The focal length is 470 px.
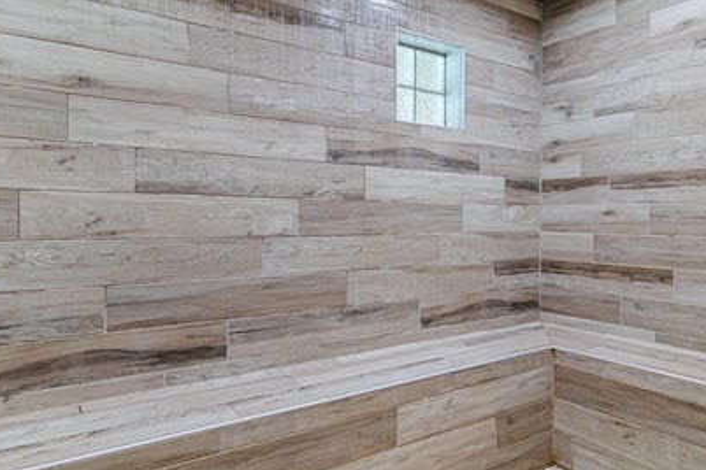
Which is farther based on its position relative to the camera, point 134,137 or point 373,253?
point 373,253

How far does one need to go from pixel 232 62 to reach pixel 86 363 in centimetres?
118

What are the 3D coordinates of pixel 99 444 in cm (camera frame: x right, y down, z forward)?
(-70, 59, 141)

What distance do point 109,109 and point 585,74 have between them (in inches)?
88.4

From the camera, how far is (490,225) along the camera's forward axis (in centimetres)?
249

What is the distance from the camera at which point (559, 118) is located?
257 cm

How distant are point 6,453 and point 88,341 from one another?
380mm

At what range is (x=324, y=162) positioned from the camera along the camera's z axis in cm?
203

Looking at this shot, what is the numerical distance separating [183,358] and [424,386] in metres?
0.91

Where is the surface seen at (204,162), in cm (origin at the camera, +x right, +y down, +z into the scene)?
(-54, -27, 182)

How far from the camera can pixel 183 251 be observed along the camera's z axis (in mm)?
1796

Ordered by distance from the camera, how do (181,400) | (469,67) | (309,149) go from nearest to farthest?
(181,400), (309,149), (469,67)

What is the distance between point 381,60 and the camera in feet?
7.11

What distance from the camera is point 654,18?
2.13m

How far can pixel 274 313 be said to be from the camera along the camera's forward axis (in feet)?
6.39

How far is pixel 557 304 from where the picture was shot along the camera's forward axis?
2597 millimetres

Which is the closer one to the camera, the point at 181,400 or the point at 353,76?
the point at 181,400

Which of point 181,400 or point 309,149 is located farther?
point 309,149

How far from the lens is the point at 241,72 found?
188cm

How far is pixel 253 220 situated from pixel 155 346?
0.57m

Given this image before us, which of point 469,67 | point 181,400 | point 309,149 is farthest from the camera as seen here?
point 469,67

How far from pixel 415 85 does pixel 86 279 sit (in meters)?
1.64

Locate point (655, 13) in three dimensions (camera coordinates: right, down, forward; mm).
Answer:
(1459, -1069, 2122)
